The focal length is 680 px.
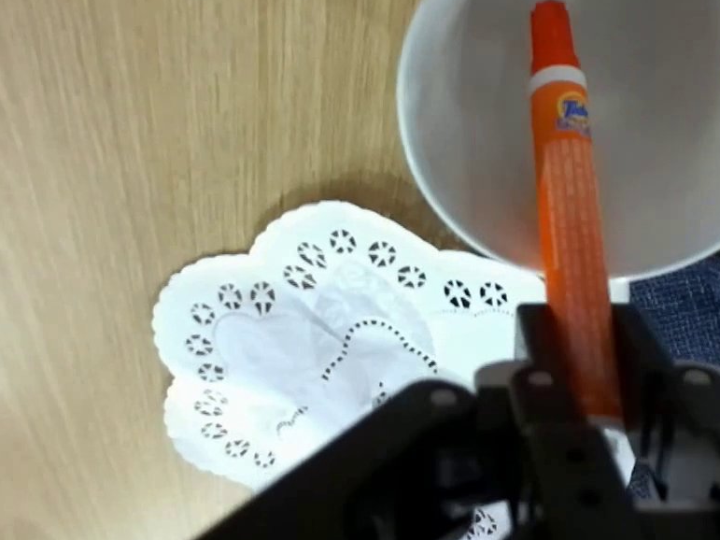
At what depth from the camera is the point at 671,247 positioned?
179mm

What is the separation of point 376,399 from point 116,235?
0.131 m

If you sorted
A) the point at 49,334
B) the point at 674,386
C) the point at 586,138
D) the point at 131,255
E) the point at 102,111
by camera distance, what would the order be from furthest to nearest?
the point at 49,334, the point at 131,255, the point at 102,111, the point at 586,138, the point at 674,386

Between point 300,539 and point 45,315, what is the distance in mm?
276

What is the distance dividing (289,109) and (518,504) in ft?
0.578

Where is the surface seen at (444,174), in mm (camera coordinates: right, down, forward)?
(21, -24, 170)

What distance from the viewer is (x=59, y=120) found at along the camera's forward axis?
0.882 ft

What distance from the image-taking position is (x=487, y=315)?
0.275 m

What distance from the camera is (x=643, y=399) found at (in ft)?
0.427

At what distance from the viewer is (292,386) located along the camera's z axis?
319 mm

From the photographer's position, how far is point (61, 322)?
1.086ft

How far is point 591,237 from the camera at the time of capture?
0.157m

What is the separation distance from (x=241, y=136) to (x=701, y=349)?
207mm

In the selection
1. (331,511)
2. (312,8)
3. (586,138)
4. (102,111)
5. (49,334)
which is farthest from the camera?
(49,334)

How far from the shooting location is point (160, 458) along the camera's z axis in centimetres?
37.9

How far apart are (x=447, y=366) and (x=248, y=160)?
0.393 feet

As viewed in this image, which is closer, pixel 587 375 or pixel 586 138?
pixel 587 375

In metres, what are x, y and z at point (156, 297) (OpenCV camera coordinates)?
(-0.087, 0.012, 0.312)

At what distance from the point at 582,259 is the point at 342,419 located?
194mm

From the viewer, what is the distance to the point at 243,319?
306 mm

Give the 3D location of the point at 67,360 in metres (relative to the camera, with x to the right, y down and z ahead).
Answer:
(-0.136, 0.043, 0.346)

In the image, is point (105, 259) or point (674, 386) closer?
point (674, 386)

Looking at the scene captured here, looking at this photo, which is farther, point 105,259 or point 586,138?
point 105,259
